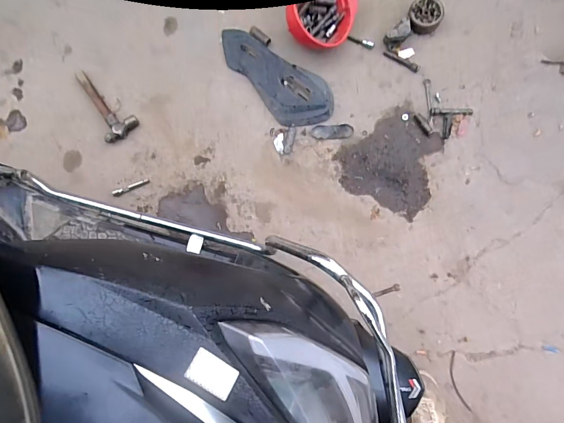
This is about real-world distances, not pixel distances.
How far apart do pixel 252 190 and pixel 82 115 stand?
0.636 metres

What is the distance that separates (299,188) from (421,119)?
428 millimetres

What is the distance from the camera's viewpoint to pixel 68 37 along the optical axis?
1.334m

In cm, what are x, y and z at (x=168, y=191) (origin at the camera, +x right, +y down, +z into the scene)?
(-36.7, -6.3, 123.2)

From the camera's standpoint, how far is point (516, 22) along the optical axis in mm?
1176

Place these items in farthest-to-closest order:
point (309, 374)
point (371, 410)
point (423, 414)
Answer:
point (423, 414), point (371, 410), point (309, 374)

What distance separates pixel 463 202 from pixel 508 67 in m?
0.442

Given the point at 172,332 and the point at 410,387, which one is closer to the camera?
the point at 172,332

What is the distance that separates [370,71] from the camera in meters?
1.207

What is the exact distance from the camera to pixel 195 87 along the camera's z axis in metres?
1.267

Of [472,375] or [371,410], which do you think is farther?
[472,375]

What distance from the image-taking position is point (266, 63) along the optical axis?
3.986 ft

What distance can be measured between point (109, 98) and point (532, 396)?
61.90 inches

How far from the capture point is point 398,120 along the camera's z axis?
1.184 metres

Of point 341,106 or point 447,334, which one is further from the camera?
point 341,106

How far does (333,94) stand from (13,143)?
1100 millimetres

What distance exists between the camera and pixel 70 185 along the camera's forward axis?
124.0 centimetres

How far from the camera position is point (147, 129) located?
1.261 meters

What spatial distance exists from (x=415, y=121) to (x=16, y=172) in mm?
1075

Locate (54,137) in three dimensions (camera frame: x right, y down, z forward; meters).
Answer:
(-0.769, -0.249, 1.288)

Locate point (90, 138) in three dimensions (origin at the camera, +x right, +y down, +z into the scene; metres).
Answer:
(-0.641, -0.245, 1.280)

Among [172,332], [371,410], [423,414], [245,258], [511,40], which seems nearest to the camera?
[172,332]

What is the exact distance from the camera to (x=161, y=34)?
4.342ft
